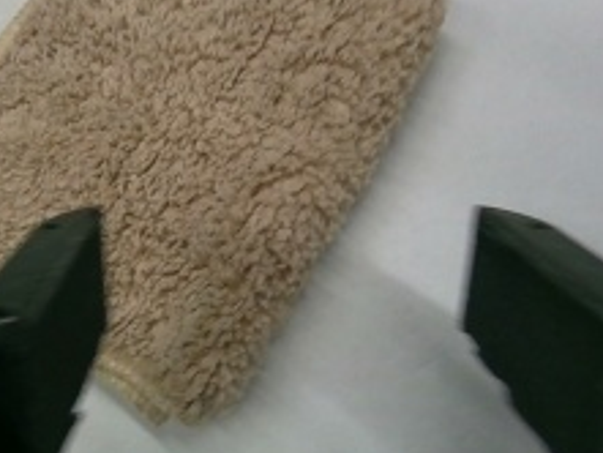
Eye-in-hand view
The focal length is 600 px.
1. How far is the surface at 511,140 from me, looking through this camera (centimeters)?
14.9 cm
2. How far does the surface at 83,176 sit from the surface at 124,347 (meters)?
0.047 m
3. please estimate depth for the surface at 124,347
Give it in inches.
4.9 in
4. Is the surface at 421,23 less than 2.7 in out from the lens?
no
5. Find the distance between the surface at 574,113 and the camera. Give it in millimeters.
150 mm
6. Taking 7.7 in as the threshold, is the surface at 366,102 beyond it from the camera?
no
